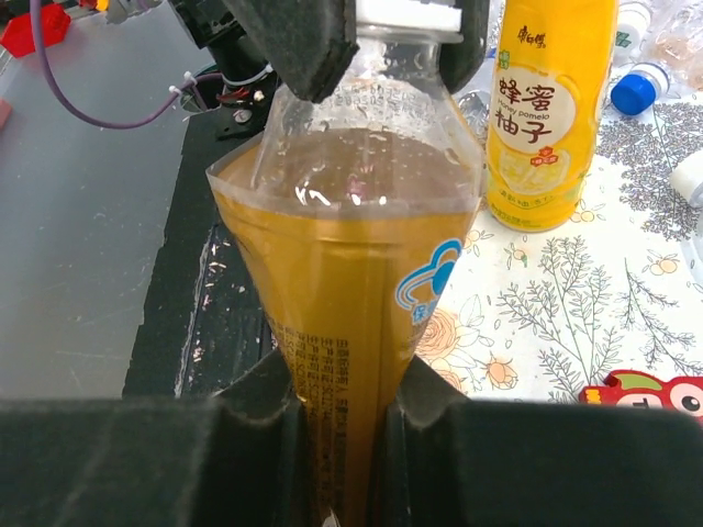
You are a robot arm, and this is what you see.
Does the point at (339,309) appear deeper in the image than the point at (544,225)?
nope
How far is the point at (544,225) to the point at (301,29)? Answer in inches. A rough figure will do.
11
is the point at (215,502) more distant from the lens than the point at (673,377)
nope
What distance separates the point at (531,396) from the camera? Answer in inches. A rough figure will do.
11
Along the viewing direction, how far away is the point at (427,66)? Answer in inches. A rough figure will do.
3
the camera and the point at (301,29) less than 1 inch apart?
nope
